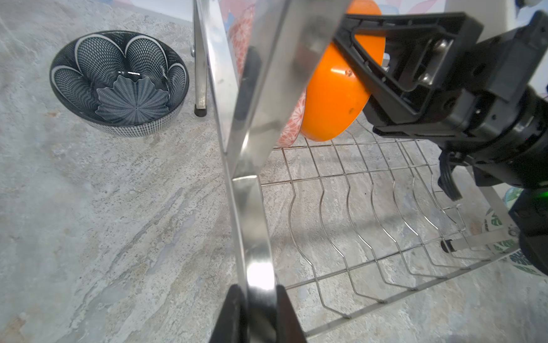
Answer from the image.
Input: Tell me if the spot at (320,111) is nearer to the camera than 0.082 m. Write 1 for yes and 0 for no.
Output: 0
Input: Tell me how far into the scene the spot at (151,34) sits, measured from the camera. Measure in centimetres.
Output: 31 cm
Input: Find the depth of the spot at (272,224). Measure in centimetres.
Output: 24 cm
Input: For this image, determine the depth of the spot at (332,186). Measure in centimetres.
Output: 29 cm
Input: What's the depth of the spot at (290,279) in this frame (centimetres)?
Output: 22 cm
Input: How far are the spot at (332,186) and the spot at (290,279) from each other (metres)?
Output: 0.13 m
